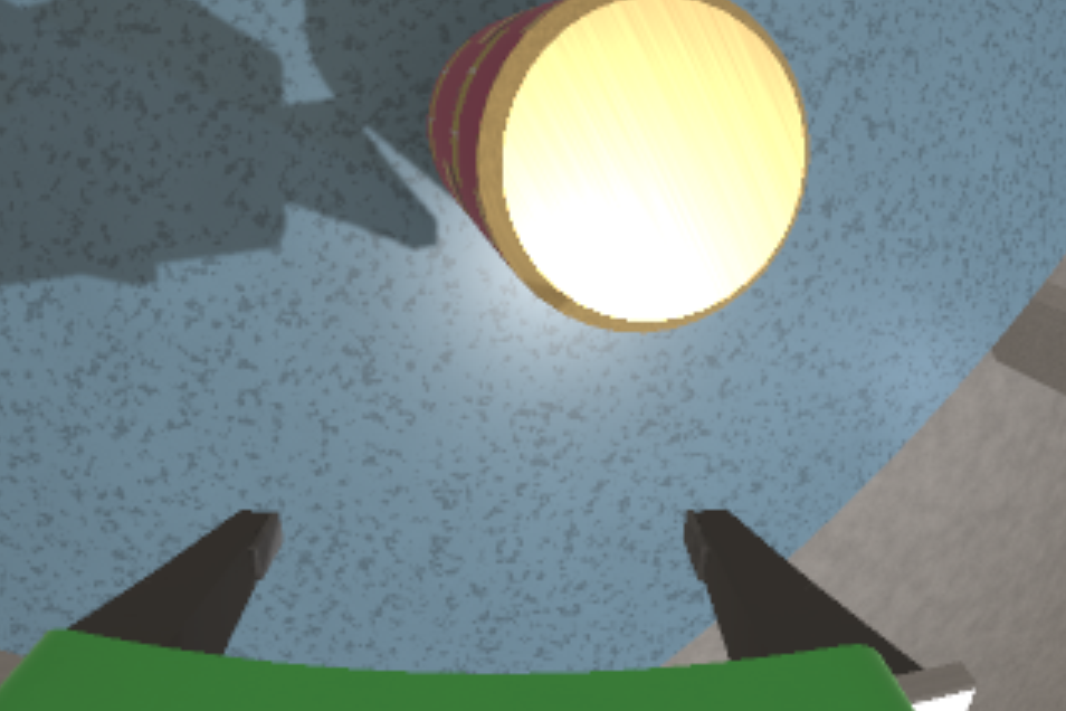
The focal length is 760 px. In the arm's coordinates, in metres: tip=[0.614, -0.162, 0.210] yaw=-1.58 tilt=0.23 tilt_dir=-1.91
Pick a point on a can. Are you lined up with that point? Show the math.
Can: pixel (625, 149)
Spot straight below the gripper: (421, 333)
Error right in the picture ~ 0.033 m
Error up in the picture ~ 0.072 m
Picture right, in the arm's axes = (cos(yaw), sin(yaw)) = (cos(-1.58), sin(-1.58)) = (-0.009, -1.000)
Picture up, in the arm's axes = (-sin(yaw), cos(yaw)) = (1.000, -0.009)
Move = error right * picture right + error up * picture up = 0.033 * (-0.009, -1.000) + 0.072 * (1.000, -0.009) = (0.072, -0.034) m
New position = tip + move = (0.614, -0.162) + (0.072, -0.034) = (0.686, -0.196) m
Distance to move = sqrt(0.072**2 + (-0.034)**2) = 0.080 m
Lined up (within 0.02 m)? 0.080 >= 0.02, so no
